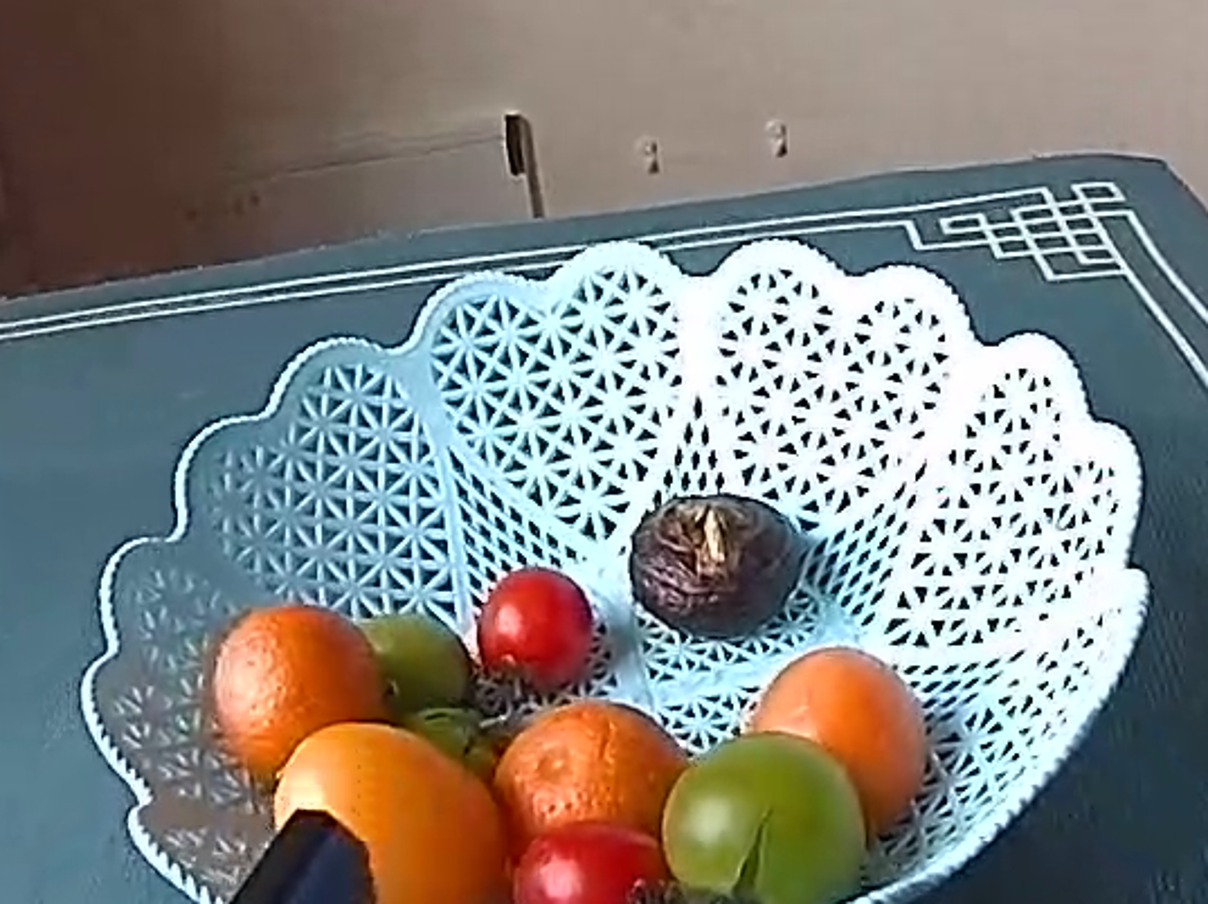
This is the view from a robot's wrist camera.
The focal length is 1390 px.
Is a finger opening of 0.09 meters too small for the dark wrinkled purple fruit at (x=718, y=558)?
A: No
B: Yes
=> A
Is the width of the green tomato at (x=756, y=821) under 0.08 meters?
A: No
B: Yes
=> B
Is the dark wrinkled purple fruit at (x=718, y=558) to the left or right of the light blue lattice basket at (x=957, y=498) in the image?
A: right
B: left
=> B
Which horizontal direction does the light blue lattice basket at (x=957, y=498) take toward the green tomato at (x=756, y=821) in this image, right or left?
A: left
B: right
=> A
